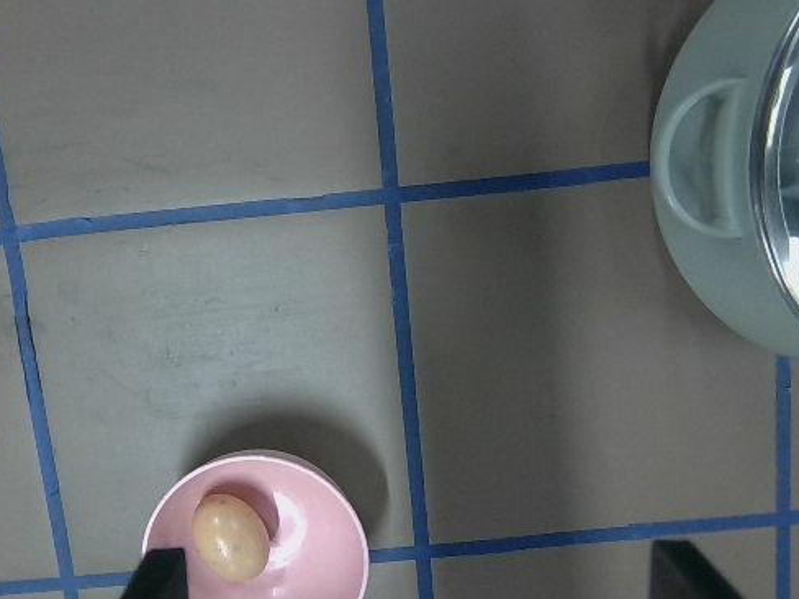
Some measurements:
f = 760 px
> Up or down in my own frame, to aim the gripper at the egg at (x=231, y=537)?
It's down in the gripper's frame.
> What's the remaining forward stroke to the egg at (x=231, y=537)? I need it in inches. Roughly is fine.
12 inches in the pointing direction.
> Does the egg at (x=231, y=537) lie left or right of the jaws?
The egg at (x=231, y=537)? left.
